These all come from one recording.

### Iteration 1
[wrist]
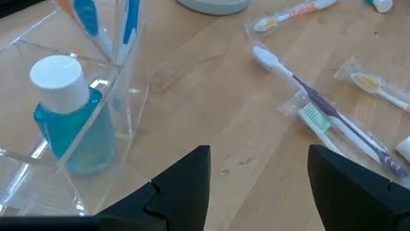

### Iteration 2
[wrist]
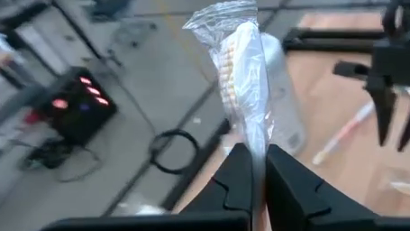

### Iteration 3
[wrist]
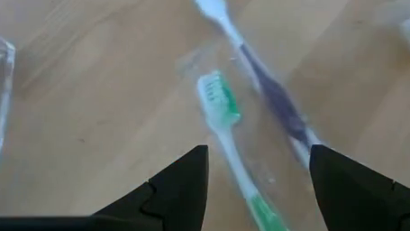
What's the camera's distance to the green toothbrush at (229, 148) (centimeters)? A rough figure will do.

15 centimetres

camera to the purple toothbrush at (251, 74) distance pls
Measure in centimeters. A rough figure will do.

15 centimetres

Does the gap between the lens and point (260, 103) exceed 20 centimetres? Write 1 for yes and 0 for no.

0

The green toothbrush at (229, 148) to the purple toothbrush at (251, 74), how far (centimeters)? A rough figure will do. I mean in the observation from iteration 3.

4 centimetres

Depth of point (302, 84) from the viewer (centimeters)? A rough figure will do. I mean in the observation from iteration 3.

15 centimetres

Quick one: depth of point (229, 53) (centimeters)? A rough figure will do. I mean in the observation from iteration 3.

16 centimetres

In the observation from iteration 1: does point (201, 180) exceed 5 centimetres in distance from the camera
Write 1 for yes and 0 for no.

1

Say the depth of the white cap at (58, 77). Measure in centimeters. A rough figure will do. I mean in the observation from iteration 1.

15 centimetres

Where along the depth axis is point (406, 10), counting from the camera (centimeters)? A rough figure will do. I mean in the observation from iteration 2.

30 centimetres

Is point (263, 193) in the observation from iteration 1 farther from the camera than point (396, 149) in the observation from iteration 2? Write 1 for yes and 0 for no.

0

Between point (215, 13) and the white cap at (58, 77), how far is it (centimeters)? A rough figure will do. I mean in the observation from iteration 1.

24 centimetres

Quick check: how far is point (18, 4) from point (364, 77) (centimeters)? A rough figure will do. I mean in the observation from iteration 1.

38 centimetres

